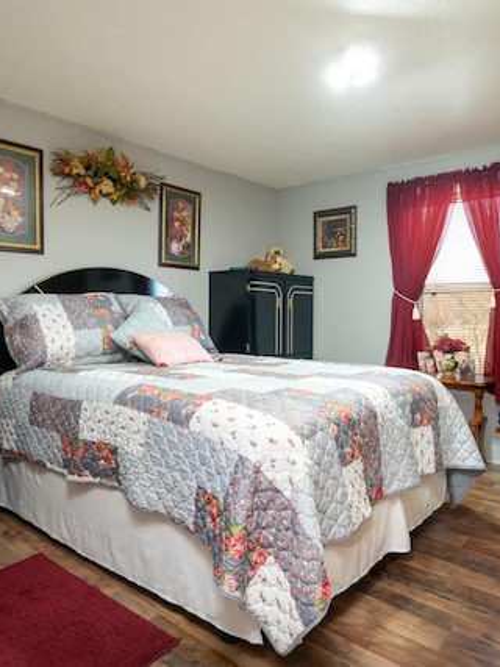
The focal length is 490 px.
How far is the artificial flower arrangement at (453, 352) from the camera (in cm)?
376.4
